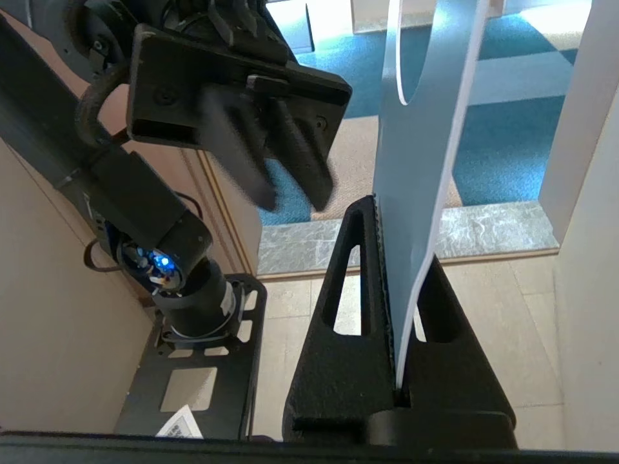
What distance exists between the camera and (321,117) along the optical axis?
23.4 cm

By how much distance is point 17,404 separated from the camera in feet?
2.38

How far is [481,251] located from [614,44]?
0.62m

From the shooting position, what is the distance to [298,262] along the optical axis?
1.32 metres

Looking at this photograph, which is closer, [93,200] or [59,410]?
[93,200]

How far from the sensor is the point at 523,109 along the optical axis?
1.77 metres

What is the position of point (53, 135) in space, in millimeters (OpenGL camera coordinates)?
(-208, 79, -352)

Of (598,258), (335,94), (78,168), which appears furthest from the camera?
(598,258)

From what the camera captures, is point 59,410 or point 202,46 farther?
point 59,410

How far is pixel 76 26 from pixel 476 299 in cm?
111.7

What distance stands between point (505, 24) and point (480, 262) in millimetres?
1963

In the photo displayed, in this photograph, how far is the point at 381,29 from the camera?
2.73m

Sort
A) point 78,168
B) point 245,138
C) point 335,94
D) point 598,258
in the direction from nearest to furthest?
point 245,138
point 335,94
point 78,168
point 598,258

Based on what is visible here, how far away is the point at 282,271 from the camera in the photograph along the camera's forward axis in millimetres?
1312

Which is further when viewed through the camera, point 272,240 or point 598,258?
point 272,240

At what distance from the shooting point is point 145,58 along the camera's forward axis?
7.37 inches

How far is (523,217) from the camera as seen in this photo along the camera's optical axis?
129.9 cm

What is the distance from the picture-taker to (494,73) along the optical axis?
2.05 meters

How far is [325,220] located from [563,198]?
0.74 meters

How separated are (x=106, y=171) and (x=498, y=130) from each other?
5.489 ft

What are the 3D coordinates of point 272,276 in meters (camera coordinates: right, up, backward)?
(-0.115, -0.138, -1.308)

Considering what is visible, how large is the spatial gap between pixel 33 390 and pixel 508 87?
209.2 centimetres

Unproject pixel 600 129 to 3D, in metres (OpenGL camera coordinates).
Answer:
(0.663, 0.235, -0.902)
